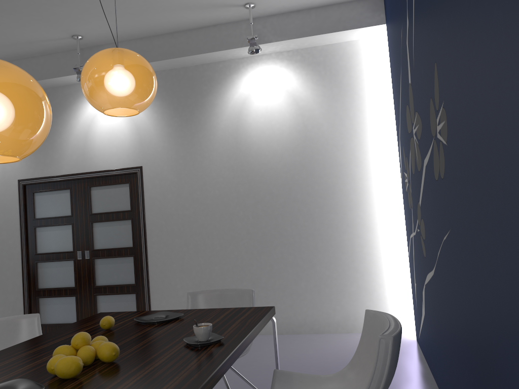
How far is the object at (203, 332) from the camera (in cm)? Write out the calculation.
Opposite edges: (193, 330), (211, 330)
Actual span ~ 7.9 cm
Apparent span = 211 - 193 = 18 px
Focal length ~ 450 px
Depth = focal length * actual span / apparent span = 450 * 7.9 / 18 = 197.5 cm
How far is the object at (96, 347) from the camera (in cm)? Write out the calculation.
Opposite edges: (105, 340), (96, 357)
Actual span ~ 7.5 cm
Apparent span = sqrt((105 - 96)**2 + (357 - 340)**2) = 19 px
Depth = focal length * actual span / apparent span = 450 * 7.5 / 19 = 177.6 cm
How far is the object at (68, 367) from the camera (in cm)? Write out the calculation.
Opposite edges: (54, 367), (83, 367)
Actual span ~ 10.1 cm
Apparent span = 83 - 54 = 29 px
Depth = focal length * actual span / apparent span = 450 * 10.1 / 29 = 156.7 cm
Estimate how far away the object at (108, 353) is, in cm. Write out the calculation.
Opposite edges: (96, 352), (119, 352)
Actual span ~ 8.8 cm
Apparent span = 119 - 96 = 23 px
Depth = focal length * actual span / apparent span = 450 * 8.8 / 23 = 172.2 cm
